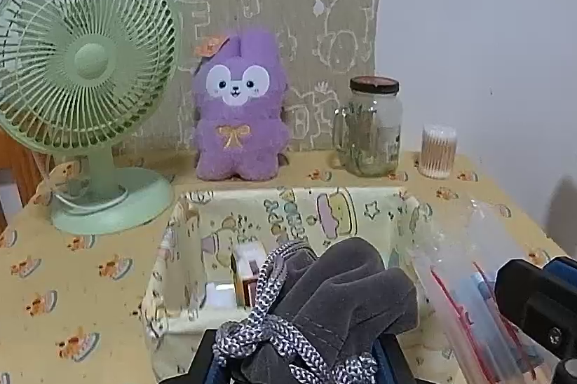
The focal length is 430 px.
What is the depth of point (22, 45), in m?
0.324
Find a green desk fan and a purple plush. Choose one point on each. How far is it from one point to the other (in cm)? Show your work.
Green desk fan: pixel (83, 39), depth ≈ 34.6 cm
Purple plush: pixel (239, 87), depth ≈ 58.1 cm
Difference in the image plane ≈ 12.4 cm
Depth difference = 58.1 - 34.6 = 23.5 cm
Total distance = √(difference in the image plane² + depth difference²) = √(12.4² + 23.5²) = 26.6 cm
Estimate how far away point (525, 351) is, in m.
0.136
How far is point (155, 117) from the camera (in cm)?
67.2
